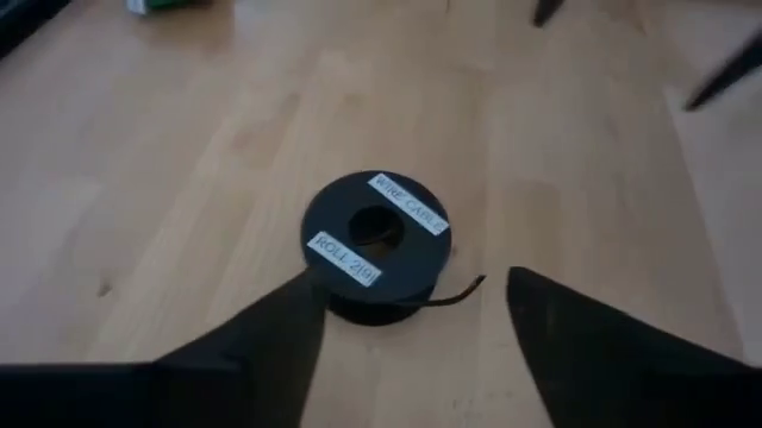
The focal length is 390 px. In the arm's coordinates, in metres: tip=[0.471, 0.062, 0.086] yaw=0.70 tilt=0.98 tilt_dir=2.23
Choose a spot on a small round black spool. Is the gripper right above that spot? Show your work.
Small round black spool: pixel (350, 213)
Going straight down, the gripper lands at: (395, 365)
Error right in the picture ≈ -0.023 m
Error up in the picture ≈ 0.058 m
Picture right, in the arm's axes = (cos(yaw), sin(yaw)) = (cos(0.70), sin(0.70)) = (0.765, 0.644)
Picture up, in the arm's axes = (-sin(yaw), cos(yaw)) = (-0.644, 0.765)
Move = error right × picture right + error up × picture up = -0.023 × (0.765, 0.644) + 0.058 × (-0.644, 0.765) = (-0.055, 0.030) m
Target = tip + move = (0.471, 0.062) + (-0.055, 0.030) = (0.416, 0.092) m
Length of the move = √((-0.055)² + 0.030²) = 0.063 m
Lined up (within 0.02 m)? 0.063 ≥ 0.02, so no
